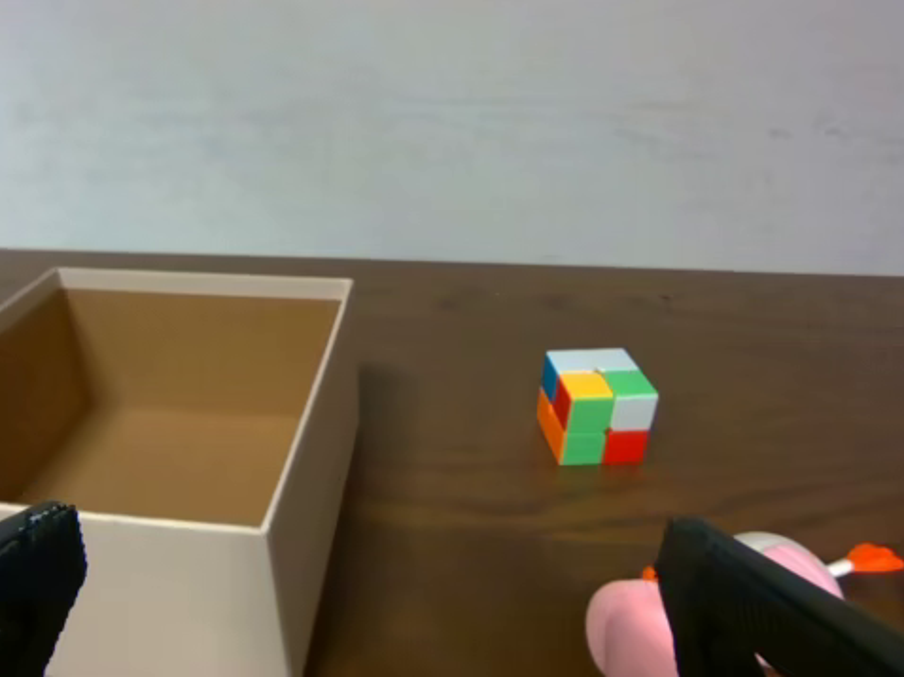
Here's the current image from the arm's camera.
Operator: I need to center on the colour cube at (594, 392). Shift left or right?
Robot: Right.
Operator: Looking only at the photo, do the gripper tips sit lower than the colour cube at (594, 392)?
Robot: Yes.
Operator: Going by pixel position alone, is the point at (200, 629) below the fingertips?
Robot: Yes.
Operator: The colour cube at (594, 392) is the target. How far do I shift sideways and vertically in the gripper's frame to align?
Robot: 0.124 metres to the right / 0.097 metres down.
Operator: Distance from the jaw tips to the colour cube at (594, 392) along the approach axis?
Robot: Approximately 0.221 metres.
